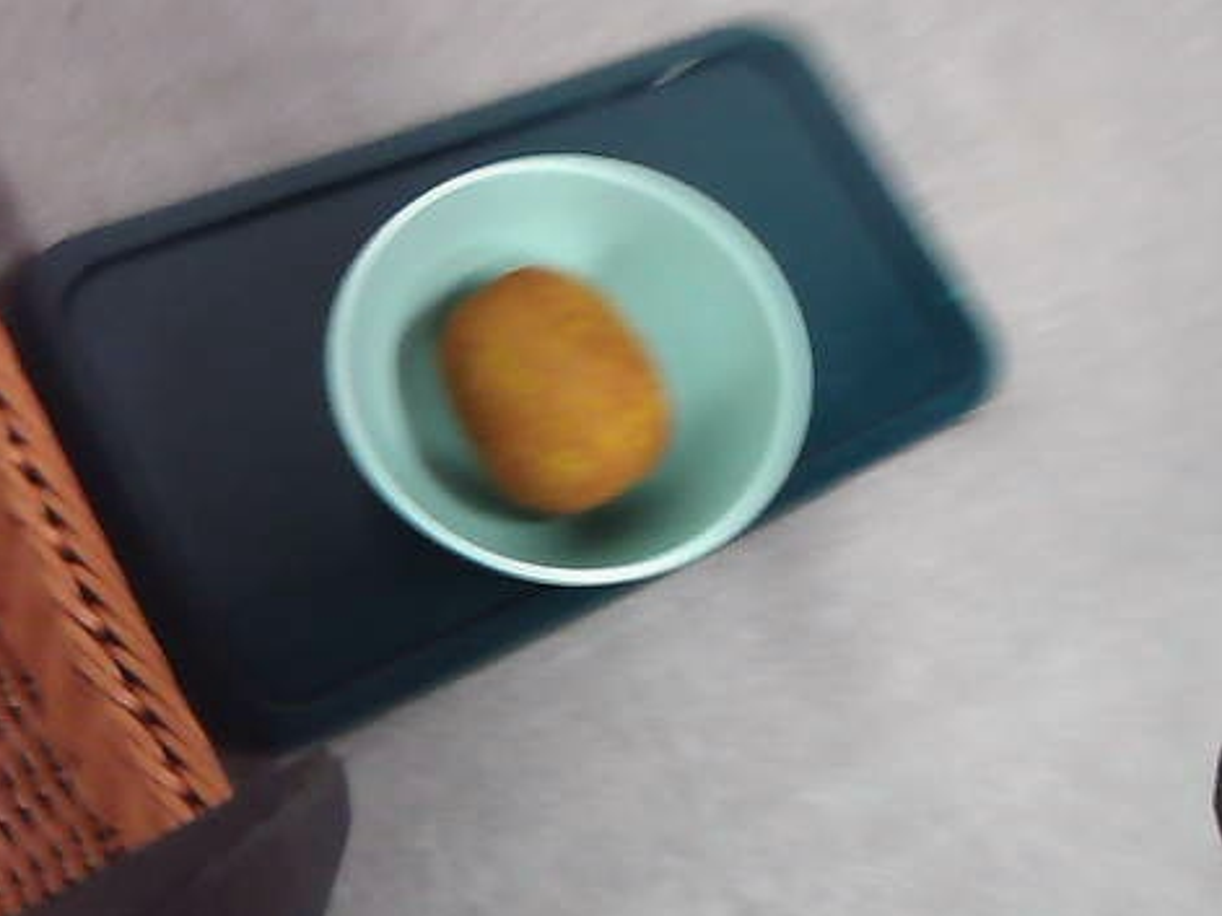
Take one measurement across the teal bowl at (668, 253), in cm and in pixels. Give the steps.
Real size ≈ 12.7 cm
Edge pixels: (328, 369), (810, 369)
Size in the image = 810 - 328 = 482 px
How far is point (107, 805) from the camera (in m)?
0.286
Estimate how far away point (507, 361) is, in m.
0.319
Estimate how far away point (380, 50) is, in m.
0.396
